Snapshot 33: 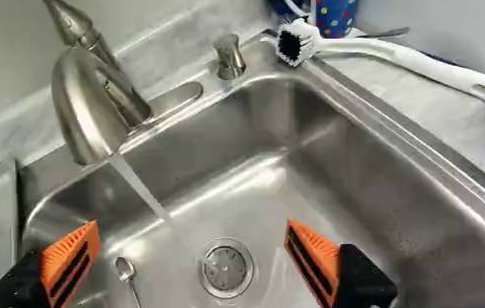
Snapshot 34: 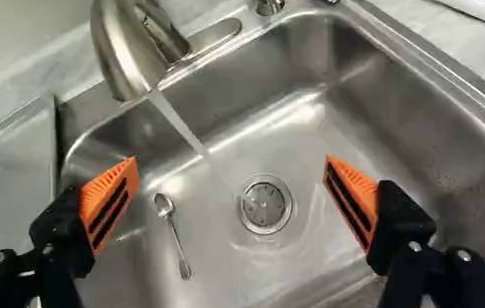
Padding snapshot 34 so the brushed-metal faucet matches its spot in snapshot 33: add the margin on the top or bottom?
Top.
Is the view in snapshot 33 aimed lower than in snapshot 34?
No.
